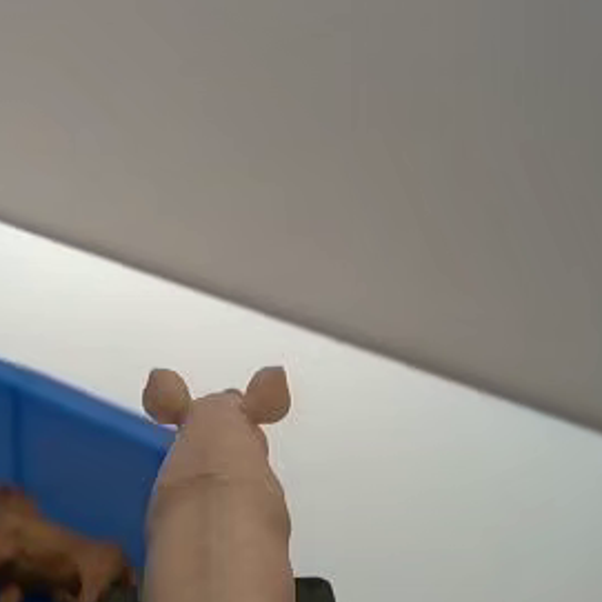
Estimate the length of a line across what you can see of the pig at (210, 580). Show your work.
Physical size ≈ 2.6 cm
Edge pixels: (142, 584), (293, 576)
Size in pixels = √((293 − 142)² + (584 − 576)²) = 151 px
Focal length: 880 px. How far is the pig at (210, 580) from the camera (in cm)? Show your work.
Distance from the camera = focal length × physical size / size in pixels = 880 × 2.6 / 151 = 15.2 cm
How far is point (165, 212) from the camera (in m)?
0.591
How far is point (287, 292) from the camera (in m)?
0.571
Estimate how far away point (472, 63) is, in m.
0.452
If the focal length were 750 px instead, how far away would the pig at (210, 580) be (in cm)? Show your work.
Distance from the camera = focal length × physical size / size in pixels = 750 × 2.6 / 151 = 12.9 cm
